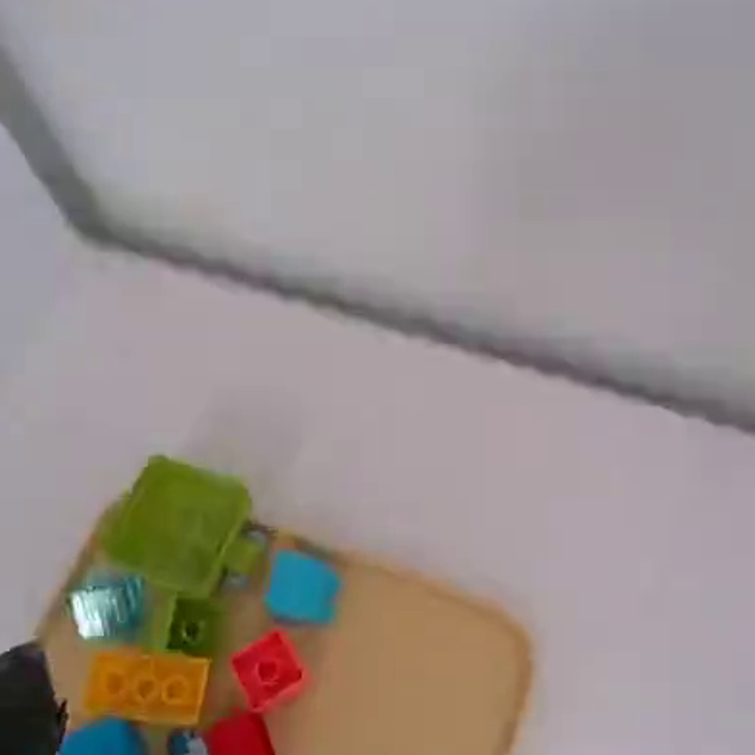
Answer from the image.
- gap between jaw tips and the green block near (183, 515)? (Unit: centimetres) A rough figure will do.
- 35 centimetres.
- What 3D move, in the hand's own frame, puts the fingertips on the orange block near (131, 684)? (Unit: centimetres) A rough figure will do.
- Left 15 centimetres, then down 23 centimetres, then forward 22 centimetres.
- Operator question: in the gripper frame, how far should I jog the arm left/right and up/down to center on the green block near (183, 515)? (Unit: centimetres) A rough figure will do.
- Left 13 centimetres, then down 16 centimetres.
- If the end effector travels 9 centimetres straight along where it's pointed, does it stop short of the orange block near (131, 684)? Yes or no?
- Yes.
